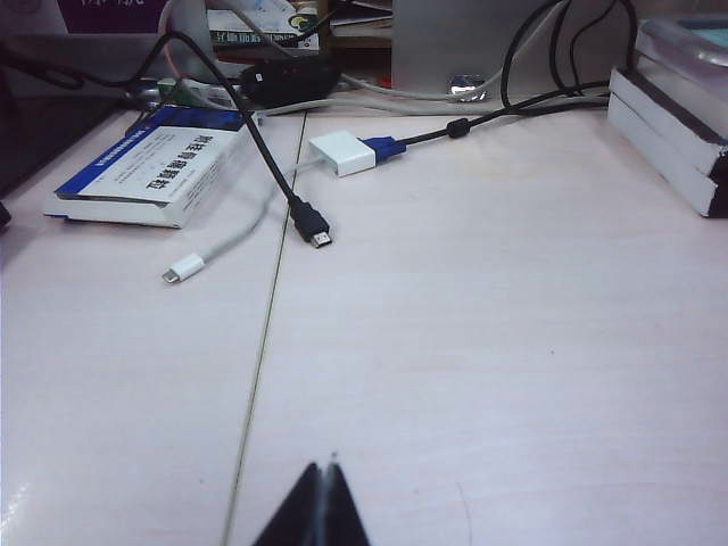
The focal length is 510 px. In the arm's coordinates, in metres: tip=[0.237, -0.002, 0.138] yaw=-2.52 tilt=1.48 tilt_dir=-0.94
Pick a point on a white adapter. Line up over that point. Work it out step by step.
White adapter: pixel (342, 151)
Going straight down, the gripper lands: below the image
Error right in the image ≈ -0.026 m
Error up in the image ≈ 0.383 m
Image right, in the arm's axes = (cos(yaw), sin(yaw)) = (cos(-2.52), sin(-2.52)) = (-0.813, -0.582)
Image up, in the arm's axes = (-sin(yaw), cos(yaw)) = (0.582, -0.813)
Move = error right × image right + error up × image up = -0.026 × (-0.813, -0.582) + 0.383 × (0.582, -0.813) = (0.244, -0.296) m
Goal = tip + move = (0.237, -0.002) + (0.244, -0.296) = (0.481, -0.298) m
Length of the move = √(0.244² + (-0.296)²) = 0.384 m
Lined up already (within 0.02 m)? 0.384 ≥ 0.02, so no
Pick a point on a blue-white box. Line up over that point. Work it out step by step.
Blue-white box: pixel (154, 171)
Going straight down, the gripper lands: below the image
Error right in the image ≈ -0.171 m
Error up in the image ≈ 0.325 m
Image right, in the arm's axes = (cos(yaw), sin(yaw)) = (cos(-2.52), sin(-2.52)) = (-0.813, -0.582)
Image up, in the arm's axes = (-sin(yaw), cos(yaw)) = (0.582, -0.813)
Move = error right × image right + error up × image up = -0.171 × (-0.813, -0.582) + 0.325 × (0.582, -0.813) = (0.328, -0.165) m
Goal = tip + move = (0.237, -0.002) + (0.328, -0.165) = (0.565, -0.167) m
Length of the move = √(0.328² + (-0.165)²) = 0.367 m
Lined up already (within 0.02 m)? 0.367 ≥ 0.02, so no
